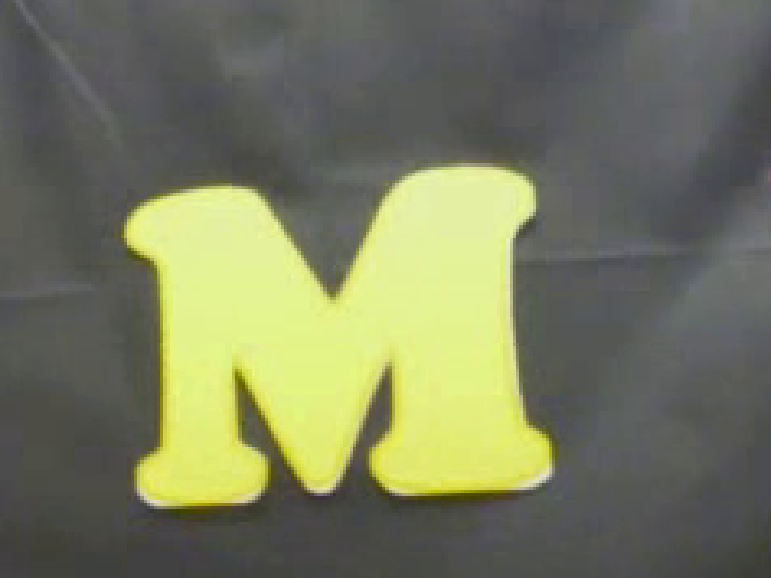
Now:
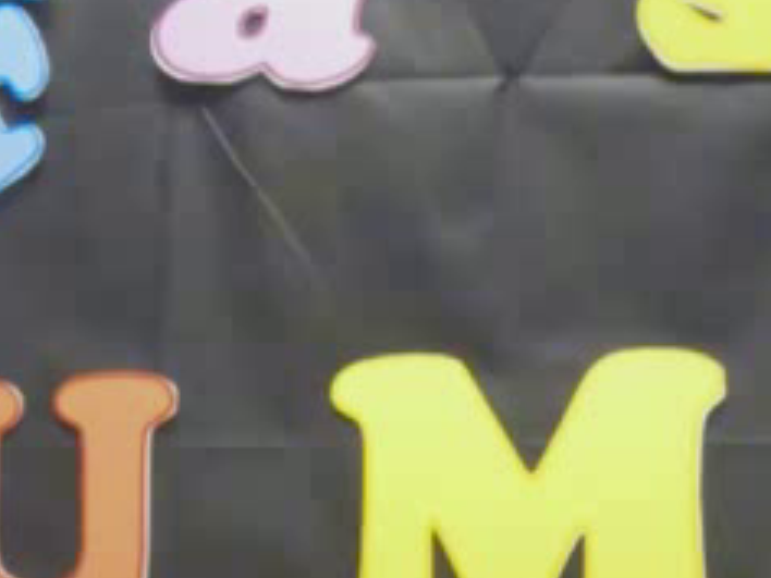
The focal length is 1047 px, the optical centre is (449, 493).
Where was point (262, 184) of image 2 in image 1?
[54, 35]
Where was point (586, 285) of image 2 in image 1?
[384, 108]
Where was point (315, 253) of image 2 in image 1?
[107, 97]
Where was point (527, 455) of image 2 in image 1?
[328, 282]
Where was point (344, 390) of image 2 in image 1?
[139, 229]
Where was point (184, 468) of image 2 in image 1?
out of view
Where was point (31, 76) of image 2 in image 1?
out of view
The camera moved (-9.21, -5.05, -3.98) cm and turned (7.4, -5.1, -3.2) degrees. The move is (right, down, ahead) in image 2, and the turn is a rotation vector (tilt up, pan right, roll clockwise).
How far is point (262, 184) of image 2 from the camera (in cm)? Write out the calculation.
Match in image 1: (54, 35)
Lens distortion: too large to triangulate
Depth ≈ 102.5 cm
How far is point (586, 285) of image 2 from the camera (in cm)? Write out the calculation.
Match in image 1: (384, 108)
Lens distortion: too large to triangulate
Depth ≈ 97.1 cm
